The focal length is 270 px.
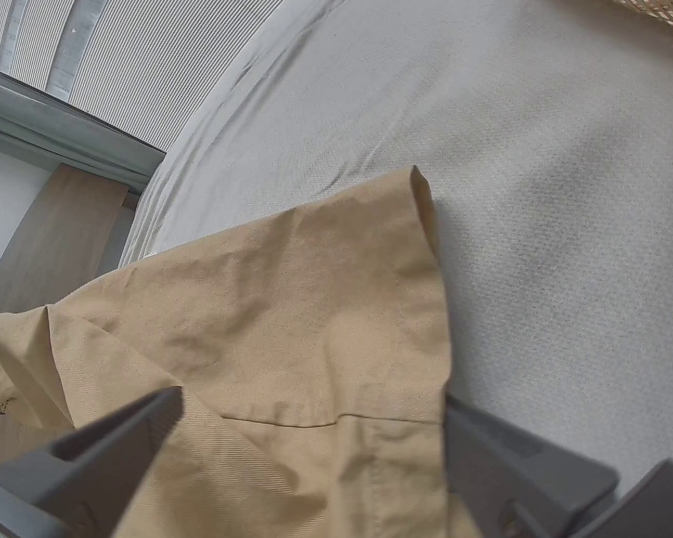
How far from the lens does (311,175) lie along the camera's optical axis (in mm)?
191

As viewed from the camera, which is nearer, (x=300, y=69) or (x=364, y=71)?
(x=364, y=71)

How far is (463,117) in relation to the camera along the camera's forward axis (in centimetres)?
11.7

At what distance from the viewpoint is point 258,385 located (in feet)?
0.424

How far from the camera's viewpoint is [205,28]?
736 millimetres

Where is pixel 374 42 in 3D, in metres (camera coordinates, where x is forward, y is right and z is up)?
(0.191, 0.040, 0.195)

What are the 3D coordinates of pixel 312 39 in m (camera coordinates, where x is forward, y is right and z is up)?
(0.289, -0.022, 0.305)

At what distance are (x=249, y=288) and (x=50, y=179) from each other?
1.439 meters

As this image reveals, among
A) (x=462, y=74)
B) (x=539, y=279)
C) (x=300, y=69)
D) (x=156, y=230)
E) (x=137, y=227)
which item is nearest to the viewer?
(x=539, y=279)

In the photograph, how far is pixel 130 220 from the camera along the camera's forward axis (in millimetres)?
1110

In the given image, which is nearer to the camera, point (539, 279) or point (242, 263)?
point (539, 279)

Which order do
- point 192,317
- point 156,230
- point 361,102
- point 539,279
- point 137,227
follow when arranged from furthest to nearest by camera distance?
point 137,227
point 156,230
point 361,102
point 192,317
point 539,279

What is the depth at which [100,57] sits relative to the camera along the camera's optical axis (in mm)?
648

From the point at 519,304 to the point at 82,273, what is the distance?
4.064 ft

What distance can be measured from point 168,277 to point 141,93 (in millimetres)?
1259

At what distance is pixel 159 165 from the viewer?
104.4 cm

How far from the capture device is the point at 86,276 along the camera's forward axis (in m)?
0.774

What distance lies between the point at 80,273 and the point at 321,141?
1129 mm

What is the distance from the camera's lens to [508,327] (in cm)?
8.6

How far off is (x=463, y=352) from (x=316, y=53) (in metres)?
0.336

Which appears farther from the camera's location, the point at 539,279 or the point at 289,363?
the point at 289,363

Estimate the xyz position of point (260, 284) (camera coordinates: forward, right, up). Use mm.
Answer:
(150, -43, -9)

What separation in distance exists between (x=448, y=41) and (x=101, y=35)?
133.9cm
